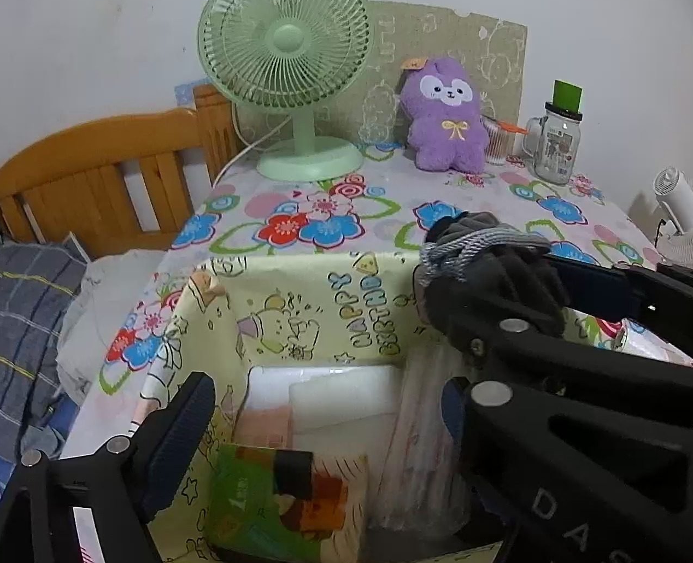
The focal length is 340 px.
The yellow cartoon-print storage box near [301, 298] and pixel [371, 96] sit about 0.529 metres from each other.
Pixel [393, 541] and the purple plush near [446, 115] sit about 0.537 metres from each other.
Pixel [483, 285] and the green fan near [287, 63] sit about 0.363 metres from each other.
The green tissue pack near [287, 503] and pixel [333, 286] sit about 0.110 metres from each other.
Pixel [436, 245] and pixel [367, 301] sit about 0.072 metres from each other.
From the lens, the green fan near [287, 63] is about 0.333 metres away.
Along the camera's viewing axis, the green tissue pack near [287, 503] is 0.121 metres out.
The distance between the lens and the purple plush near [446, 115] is 0.472 metres.
